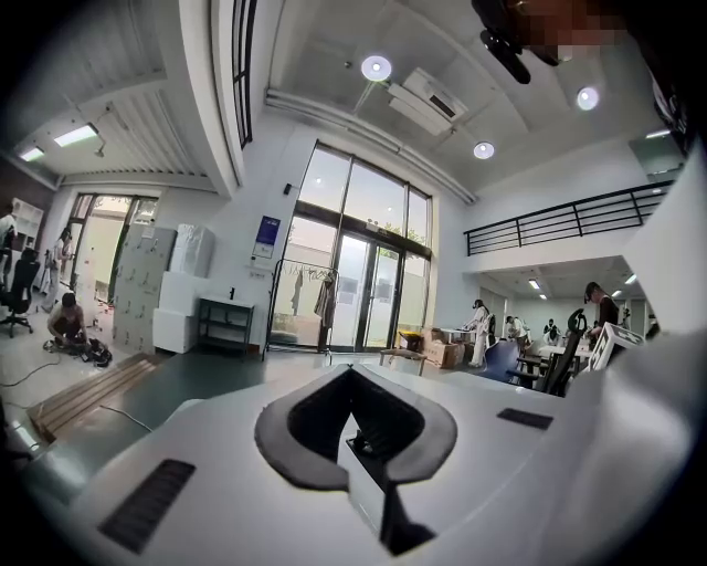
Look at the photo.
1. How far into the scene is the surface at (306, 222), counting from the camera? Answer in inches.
About 110.4 inches from the camera.
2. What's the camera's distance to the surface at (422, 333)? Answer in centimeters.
I'd say 331.7 centimeters.
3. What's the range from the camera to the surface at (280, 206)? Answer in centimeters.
The camera is 243.8 centimeters from the surface at (280, 206).
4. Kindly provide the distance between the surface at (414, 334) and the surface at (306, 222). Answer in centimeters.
Looks like 306.8 centimeters.
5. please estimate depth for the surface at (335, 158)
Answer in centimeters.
Roughly 308.6 centimeters from the viewpoint.
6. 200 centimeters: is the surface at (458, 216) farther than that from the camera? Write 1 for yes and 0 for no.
1
